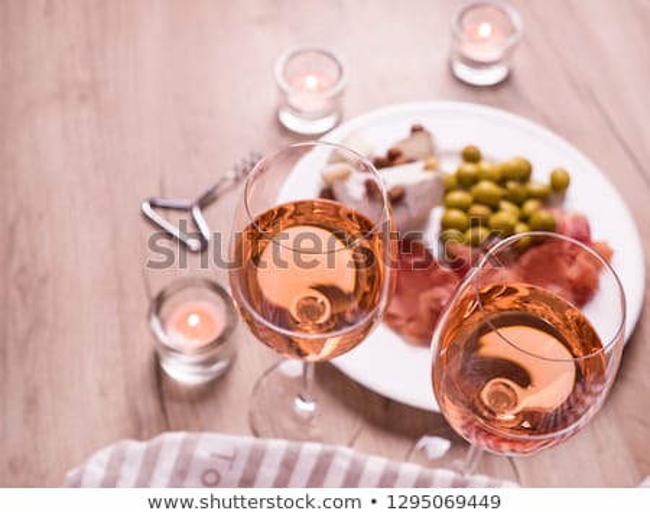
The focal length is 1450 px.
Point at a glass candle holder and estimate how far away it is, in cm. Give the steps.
Pixel: (194, 329)
Edges: (189, 277), (197, 383)
Apparent size = sqrt((197 - 189)**2 + (383 - 277)**2) = 106 px
True size ~ 7.4 cm
Depth = focal length * true size / apparent size = 1450 * 7.4 / 106 = 101.2 cm
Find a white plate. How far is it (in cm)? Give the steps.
Pixel: (496, 143)
Edges: (357, 380), (556, 135)
Apparent size = sqrt((556 - 357)**2 + (380 - 135)**2) = 316 px
True size ~ 23.7 cm
Depth = focal length * true size / apparent size = 1450 * 23.7 / 316 = 108.8 cm
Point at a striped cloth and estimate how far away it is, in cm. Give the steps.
Pixel: (252, 464)
Edges: (70, 472), (512, 485)
Apparent size = sqrt((512 - 70)**2 + (485 - 472)**2) = 442 px
True size ~ 29.1 cm
Depth = focal length * true size / apparent size = 1450 * 29.1 / 442 = 95.5 cm
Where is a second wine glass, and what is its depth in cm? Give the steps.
Pixel: (308, 275)
Edges: (291, 436), (322, 145)
Apparent size = sqrt((322 - 291)**2 + (436 - 145)**2) = 293 px
True size ~ 17.8 cm
Depth = focal length * true size / apparent size = 1450 * 17.8 / 293 = 88.1 cm
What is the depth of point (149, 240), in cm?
106.5
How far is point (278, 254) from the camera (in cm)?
86.1
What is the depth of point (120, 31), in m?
1.18
